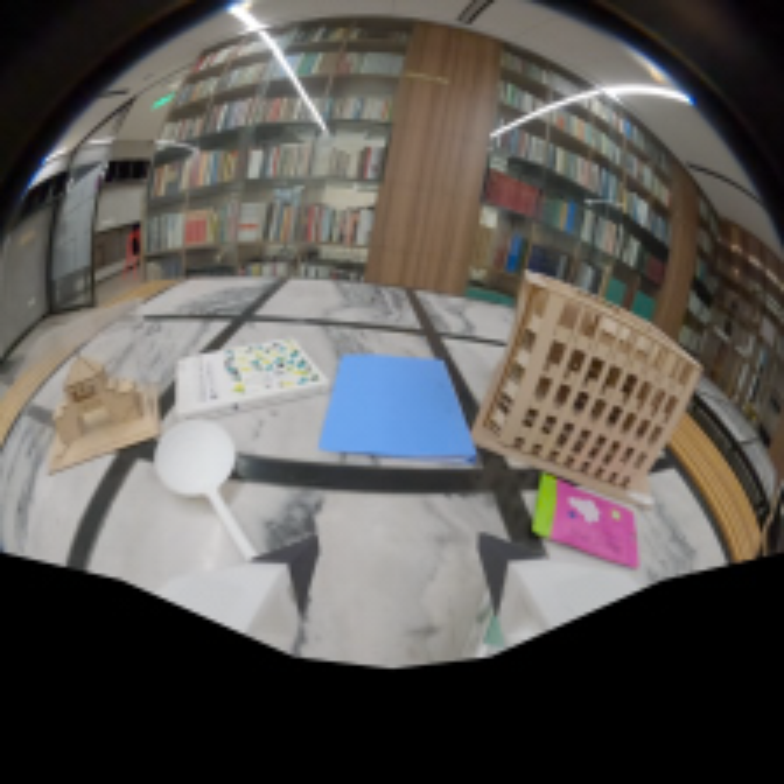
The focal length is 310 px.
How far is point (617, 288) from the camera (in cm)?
213.8
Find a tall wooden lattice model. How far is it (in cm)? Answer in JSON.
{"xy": [586, 390], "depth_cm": 38.7}
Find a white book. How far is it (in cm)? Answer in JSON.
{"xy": [274, 372], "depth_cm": 55.7}
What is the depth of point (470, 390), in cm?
65.9
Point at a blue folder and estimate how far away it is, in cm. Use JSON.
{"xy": [386, 407], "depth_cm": 53.9}
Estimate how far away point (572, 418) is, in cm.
41.2
